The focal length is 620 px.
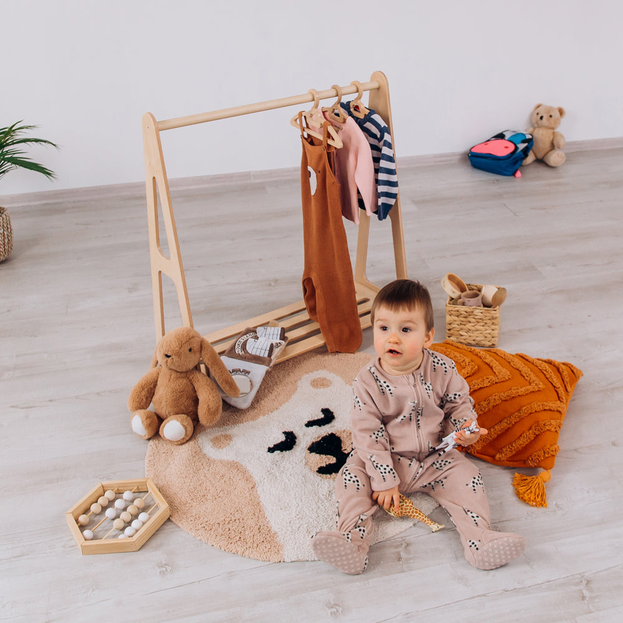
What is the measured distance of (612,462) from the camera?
1.55 meters

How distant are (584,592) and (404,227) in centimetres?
175

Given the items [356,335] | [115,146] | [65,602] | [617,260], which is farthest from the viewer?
[115,146]

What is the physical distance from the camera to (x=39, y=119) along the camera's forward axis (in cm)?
289

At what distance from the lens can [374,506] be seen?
1401 millimetres

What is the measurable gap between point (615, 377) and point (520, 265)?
2.32ft

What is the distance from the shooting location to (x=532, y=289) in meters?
2.27

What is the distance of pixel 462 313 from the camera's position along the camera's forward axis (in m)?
1.94

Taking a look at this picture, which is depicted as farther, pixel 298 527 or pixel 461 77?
pixel 461 77

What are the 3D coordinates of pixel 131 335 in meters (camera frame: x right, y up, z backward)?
(-0.61, -0.08, -2.11)

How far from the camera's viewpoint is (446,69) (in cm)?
310

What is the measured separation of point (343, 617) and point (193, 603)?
31cm

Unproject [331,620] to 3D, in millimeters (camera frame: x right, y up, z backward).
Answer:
(39, -616, -1238)

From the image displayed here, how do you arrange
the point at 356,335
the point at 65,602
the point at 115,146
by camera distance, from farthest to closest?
the point at 115,146 → the point at 356,335 → the point at 65,602

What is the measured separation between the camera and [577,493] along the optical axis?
4.86 feet

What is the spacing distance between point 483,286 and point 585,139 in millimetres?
1959

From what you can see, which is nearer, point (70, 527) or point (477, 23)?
point (70, 527)

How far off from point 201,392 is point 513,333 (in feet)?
3.42

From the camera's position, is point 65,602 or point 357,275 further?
point 357,275

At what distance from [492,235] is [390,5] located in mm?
1207

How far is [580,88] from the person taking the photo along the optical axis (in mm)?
3293

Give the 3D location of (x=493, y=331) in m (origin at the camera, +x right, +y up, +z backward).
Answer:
(0.56, -0.06, -1.93)

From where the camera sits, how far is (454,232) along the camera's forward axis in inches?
106
